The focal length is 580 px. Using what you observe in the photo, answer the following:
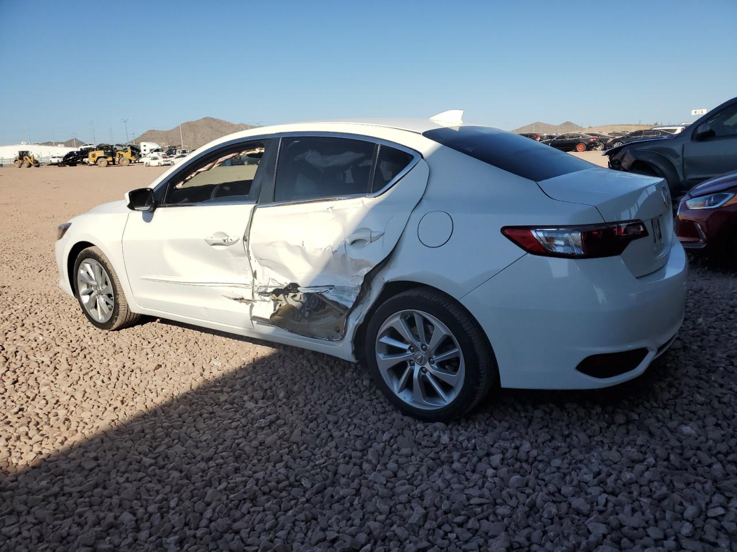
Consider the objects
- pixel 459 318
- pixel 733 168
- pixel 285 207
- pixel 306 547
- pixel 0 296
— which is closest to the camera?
pixel 306 547

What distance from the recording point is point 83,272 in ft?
16.3

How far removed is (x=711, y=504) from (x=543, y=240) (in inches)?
51.5

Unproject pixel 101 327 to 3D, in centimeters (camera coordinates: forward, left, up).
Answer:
(502, 232, -45)

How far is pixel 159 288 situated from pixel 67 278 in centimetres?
128

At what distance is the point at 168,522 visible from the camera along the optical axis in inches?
102

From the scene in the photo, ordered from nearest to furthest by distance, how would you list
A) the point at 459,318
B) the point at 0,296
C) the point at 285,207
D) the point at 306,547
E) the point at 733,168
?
the point at 306,547 → the point at 459,318 → the point at 285,207 → the point at 0,296 → the point at 733,168

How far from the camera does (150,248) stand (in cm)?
435

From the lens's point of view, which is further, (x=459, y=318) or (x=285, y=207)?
(x=285, y=207)

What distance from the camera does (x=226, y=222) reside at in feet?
12.7

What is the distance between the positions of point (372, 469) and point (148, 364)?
221cm

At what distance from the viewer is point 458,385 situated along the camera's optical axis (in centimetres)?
305

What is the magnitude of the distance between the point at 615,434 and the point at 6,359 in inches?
172

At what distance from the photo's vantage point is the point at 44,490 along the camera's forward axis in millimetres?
2863

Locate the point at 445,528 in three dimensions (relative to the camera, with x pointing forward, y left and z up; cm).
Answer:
(244, -32, -107)

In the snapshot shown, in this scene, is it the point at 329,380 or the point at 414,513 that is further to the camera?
the point at 329,380

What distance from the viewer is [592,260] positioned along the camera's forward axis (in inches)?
104

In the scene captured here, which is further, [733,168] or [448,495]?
[733,168]

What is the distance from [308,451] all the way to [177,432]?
32.6 inches

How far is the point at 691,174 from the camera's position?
811 centimetres

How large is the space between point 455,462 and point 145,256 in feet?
9.25

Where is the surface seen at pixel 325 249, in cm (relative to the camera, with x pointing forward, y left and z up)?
(340, 26, 16)

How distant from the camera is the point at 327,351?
141 inches
